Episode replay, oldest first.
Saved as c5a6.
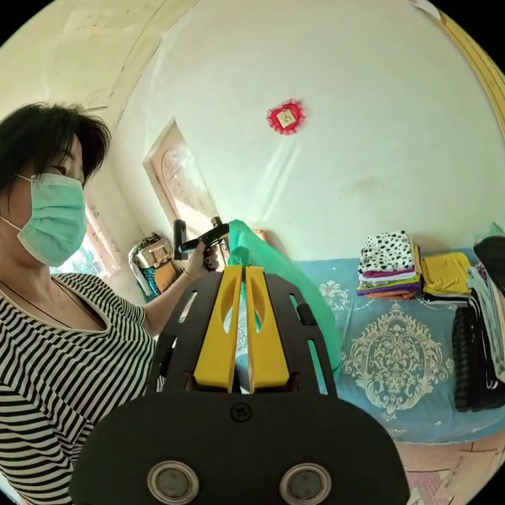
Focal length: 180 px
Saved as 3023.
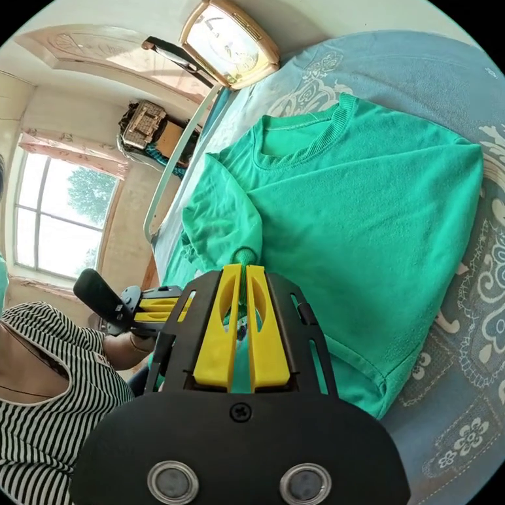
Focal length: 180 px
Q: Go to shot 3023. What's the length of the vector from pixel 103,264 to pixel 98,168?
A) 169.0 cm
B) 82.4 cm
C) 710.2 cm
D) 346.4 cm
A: A
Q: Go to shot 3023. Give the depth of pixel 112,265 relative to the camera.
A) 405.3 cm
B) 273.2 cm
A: B
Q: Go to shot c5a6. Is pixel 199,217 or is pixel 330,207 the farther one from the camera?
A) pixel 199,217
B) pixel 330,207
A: A
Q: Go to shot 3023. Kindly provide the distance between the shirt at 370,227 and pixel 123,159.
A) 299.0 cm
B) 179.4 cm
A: A
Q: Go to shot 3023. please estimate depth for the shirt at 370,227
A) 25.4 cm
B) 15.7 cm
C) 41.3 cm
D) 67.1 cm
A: B
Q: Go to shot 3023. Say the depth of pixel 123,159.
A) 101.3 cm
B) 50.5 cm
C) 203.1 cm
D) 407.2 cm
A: C
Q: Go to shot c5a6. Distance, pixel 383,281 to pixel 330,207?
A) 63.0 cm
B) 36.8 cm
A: A
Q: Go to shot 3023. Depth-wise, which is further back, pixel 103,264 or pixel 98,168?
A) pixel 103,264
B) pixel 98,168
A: A
